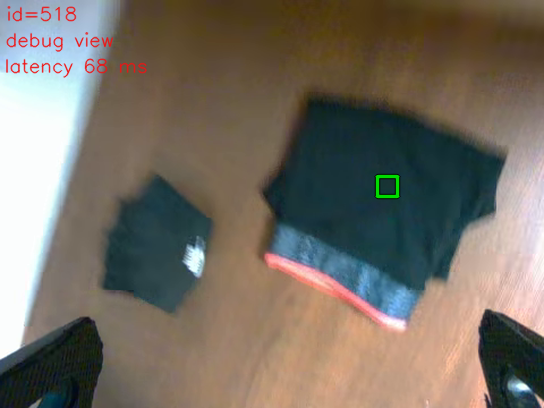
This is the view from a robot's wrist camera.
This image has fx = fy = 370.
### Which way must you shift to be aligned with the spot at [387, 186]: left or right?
right

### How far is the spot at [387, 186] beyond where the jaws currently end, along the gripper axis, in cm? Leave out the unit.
29.5

